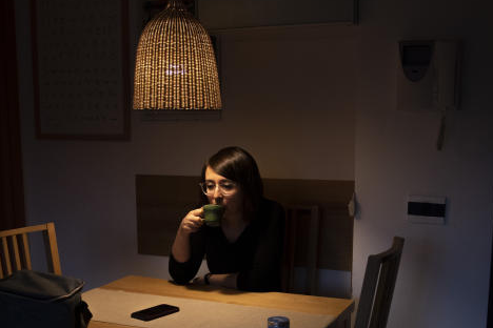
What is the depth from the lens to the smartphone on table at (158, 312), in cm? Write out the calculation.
Edge pixels: (133, 319), (177, 306)
Real size across the line of sight: about 14.1 cm
Size in the image = sqrt((177 - 133)^2 + (319 - 306)^2) = 46 px
Focal length: about 660 px
Distance = focal length * real size / size in the image = 660 * 14.1 / 46 = 202.3 cm
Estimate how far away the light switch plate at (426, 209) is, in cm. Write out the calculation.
Edge pixels: (406, 208), (447, 210)
Real size across the line of sight: about 14.2 cm
Size in the image = sqrt((447 - 406)^2 + (210 - 208)^2) = 41 px
Distance = focal length * real size / size in the image = 660 * 14.2 / 41 = 228.6 cm
